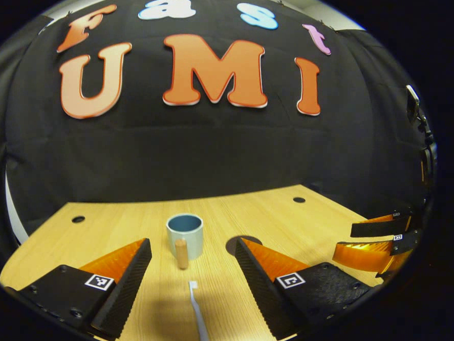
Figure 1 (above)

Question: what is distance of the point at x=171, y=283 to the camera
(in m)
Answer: The depth at the point at x=171, y=283 is 0.232 m.

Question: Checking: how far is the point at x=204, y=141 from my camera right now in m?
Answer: Looking through the camera, the point at x=204, y=141 is about 0.545 m away.

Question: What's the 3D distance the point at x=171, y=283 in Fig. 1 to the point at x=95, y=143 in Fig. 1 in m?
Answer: The point at x=95, y=143 in Fig. 1 lies at a distance from the point at x=171, y=283 in Fig. 1 of about 0.546 m.

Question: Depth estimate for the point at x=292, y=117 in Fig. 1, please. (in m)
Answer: The range from the camera to the point at x=292, y=117 in Fig. 1 is 0.612 m.

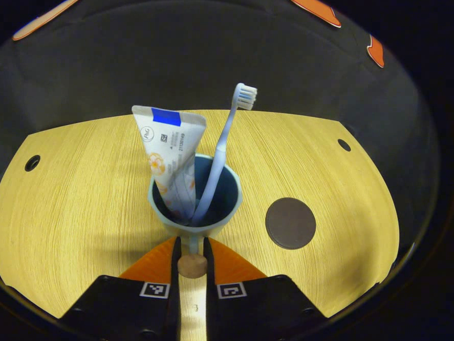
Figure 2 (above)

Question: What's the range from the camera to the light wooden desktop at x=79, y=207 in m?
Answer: The distance from the camera to the light wooden desktop at x=79, y=207 is 0.169 m.

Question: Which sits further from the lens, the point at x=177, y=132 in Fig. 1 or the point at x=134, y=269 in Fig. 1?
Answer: Ranking the point at x=134, y=269 in Fig. 1 and the point at x=177, y=132 in Fig. 1 by depth, the farther comes out as the point at x=177, y=132 in Fig. 1.

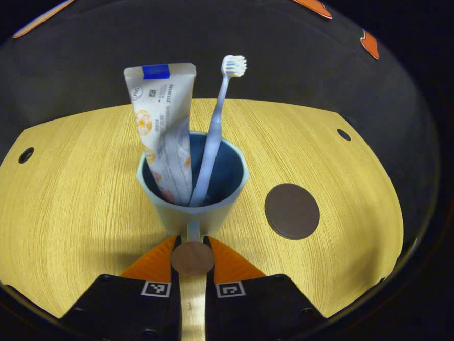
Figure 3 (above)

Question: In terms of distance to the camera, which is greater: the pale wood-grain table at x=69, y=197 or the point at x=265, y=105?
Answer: From the camera's viewpoint, the farther of the pale wood-grain table at x=69, y=197 and the point at x=265, y=105 is the point at x=265, y=105.

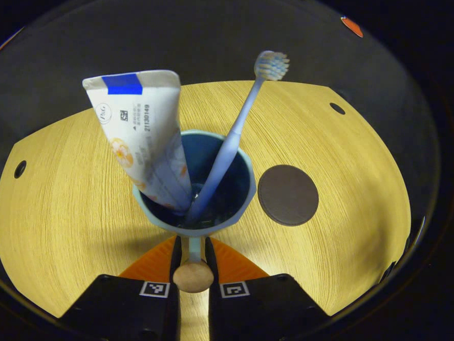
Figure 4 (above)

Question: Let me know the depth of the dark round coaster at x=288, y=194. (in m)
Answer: From where the picture was taken, the dark round coaster at x=288, y=194 is about 0.254 m away.

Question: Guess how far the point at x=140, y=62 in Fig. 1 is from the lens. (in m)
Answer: Judging by eye, the point at x=140, y=62 in Fig. 1 is 0.381 m from the camera.

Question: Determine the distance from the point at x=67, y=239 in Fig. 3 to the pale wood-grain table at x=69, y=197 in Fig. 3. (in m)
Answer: From the point at x=67, y=239 in Fig. 3 to the pale wood-grain table at x=69, y=197 in Fig. 3 it is 0.085 m.

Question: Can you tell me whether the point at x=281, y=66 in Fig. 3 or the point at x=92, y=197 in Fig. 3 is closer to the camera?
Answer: When the point at x=281, y=66 in Fig. 3 and the point at x=92, y=197 in Fig. 3 are compared by distance to the camera, the closer is the point at x=92, y=197 in Fig. 3.

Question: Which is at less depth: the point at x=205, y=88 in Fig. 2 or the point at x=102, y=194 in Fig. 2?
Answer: Of the two, the point at x=205, y=88 in Fig. 2 and the point at x=102, y=194 in Fig. 2, the one nearest the camera is the point at x=102, y=194 in Fig. 2.

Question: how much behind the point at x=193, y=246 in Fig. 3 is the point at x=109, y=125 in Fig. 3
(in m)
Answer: The distance from the camera to the point at x=109, y=125 in Fig. 3 exceeds that to the point at x=193, y=246 in Fig. 3 by 0.191 m.

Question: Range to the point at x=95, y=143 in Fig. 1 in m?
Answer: From where the picture was taken, the point at x=95, y=143 in Fig. 1 is about 0.428 m away.

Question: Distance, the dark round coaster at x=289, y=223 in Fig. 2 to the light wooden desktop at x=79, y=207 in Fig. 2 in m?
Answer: distance from the dark round coaster at x=289, y=223 in Fig. 2 to the light wooden desktop at x=79, y=207 in Fig. 2 is roughly 0.330 m

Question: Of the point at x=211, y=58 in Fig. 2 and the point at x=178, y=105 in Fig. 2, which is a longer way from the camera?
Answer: Of the pair the point at x=211, y=58 in Fig. 2 and the point at x=178, y=105 in Fig. 2, the one farther out is the point at x=178, y=105 in Fig. 2.

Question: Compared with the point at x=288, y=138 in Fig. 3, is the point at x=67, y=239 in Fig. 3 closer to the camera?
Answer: yep

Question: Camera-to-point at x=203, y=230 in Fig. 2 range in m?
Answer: The camera is separated from the point at x=203, y=230 in Fig. 2 by 0.128 m.

